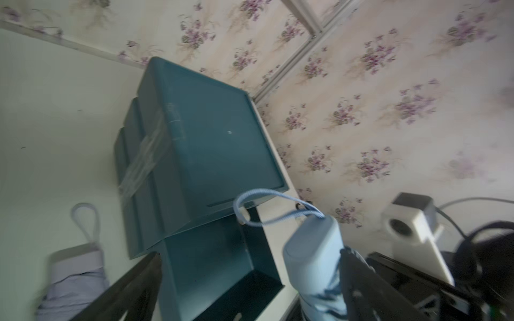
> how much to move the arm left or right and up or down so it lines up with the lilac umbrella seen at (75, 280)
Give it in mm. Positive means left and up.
(232, -150)
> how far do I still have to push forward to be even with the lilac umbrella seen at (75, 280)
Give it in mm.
79
